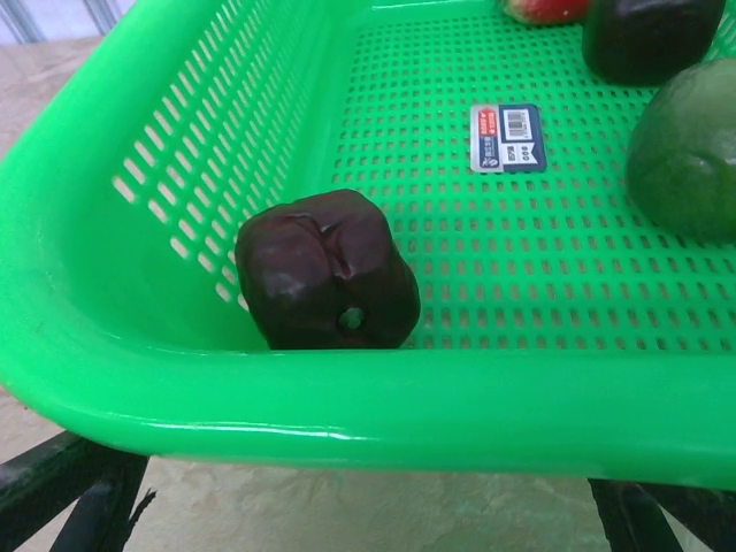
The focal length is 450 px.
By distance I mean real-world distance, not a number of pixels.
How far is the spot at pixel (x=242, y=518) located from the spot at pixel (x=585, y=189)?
around 18.3 centimetres

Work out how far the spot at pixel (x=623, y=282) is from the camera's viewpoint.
around 16.6 centimetres

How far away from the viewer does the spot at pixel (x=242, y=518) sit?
around 13.9 centimetres

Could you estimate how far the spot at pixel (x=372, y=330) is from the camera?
around 13.4 centimetres

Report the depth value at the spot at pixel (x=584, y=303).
around 16.3 centimetres

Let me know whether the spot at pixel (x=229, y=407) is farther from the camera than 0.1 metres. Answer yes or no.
no

